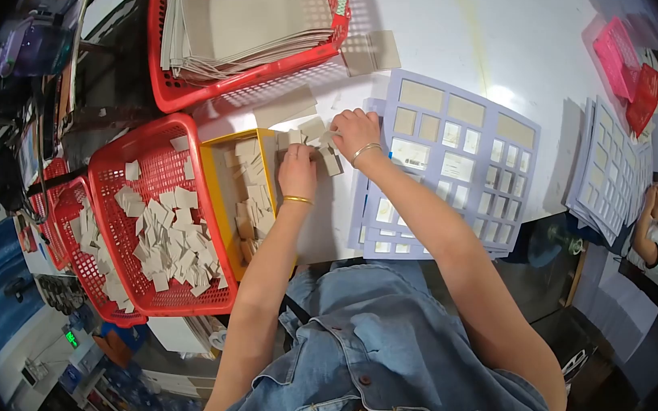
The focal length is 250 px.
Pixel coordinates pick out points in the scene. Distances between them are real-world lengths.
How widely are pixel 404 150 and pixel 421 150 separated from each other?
3.7cm

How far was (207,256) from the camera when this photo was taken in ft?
1.902

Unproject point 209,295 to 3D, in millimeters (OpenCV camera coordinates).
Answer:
(-307, 228, 550)

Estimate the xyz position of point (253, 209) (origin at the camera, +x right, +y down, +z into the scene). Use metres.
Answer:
(-0.177, 0.009, 0.569)

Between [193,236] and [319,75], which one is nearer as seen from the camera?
[319,75]

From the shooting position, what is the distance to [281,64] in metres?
0.331

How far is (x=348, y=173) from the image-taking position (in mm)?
549

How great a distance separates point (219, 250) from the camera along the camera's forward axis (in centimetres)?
47.4

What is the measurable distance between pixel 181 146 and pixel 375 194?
1.627 feet

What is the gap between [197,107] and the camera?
52.9 cm

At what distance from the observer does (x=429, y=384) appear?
0.167 meters

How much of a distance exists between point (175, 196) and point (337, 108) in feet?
1.511

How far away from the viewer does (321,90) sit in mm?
505

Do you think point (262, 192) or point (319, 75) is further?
point (262, 192)

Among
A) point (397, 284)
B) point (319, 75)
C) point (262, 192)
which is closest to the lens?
point (397, 284)

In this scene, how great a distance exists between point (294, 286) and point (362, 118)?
460mm

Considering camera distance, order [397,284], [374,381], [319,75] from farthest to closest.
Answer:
1. [319,75]
2. [397,284]
3. [374,381]

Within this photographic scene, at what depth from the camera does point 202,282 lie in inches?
22.73

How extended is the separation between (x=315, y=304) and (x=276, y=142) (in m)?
0.356

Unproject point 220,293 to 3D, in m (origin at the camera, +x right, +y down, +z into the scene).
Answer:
(-0.275, 0.220, 0.557)

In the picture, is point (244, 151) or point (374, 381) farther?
point (244, 151)

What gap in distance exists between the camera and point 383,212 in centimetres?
53.4

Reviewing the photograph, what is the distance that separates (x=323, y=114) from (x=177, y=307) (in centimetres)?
59.7
